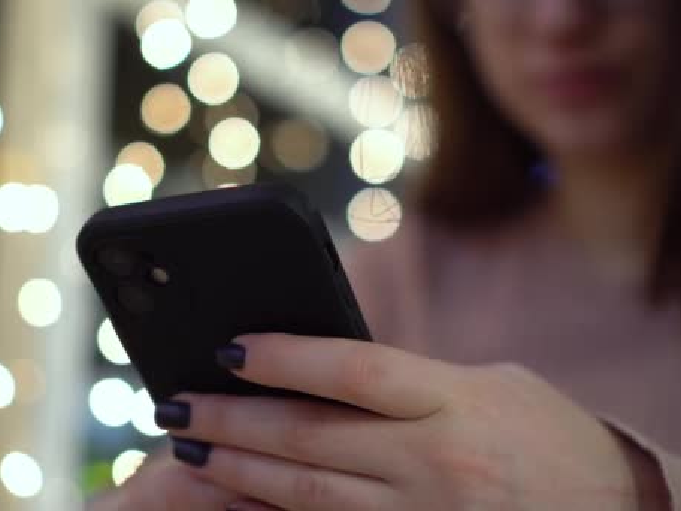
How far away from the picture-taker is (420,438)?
308 mm

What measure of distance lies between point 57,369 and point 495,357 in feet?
2.58

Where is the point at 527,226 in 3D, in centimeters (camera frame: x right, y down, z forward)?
(17, -3, 82)

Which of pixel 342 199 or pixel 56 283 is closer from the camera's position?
pixel 342 199

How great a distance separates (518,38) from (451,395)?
42cm

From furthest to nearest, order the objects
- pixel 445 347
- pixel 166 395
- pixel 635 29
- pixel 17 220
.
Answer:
pixel 17 220 > pixel 445 347 > pixel 635 29 > pixel 166 395

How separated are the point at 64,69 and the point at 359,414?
1156mm

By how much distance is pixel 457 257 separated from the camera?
83cm

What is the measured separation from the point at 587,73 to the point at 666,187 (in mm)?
105

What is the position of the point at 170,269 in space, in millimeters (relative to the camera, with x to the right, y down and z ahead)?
(-63, 5, 332)

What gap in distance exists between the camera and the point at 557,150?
72 cm

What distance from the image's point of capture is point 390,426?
310 mm

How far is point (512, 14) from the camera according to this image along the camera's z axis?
648mm

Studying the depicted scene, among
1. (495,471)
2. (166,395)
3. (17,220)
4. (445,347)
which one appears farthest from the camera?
(17,220)

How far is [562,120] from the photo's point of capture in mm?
675

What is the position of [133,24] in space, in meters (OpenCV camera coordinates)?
(-0.32, -0.36, 1.39)

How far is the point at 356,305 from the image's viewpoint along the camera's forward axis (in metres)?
0.33

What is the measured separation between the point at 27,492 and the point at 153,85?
62 cm

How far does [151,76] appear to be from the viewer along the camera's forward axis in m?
1.36

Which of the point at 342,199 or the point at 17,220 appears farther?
the point at 17,220

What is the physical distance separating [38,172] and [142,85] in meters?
0.22

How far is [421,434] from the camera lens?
308mm

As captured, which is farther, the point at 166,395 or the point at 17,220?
the point at 17,220
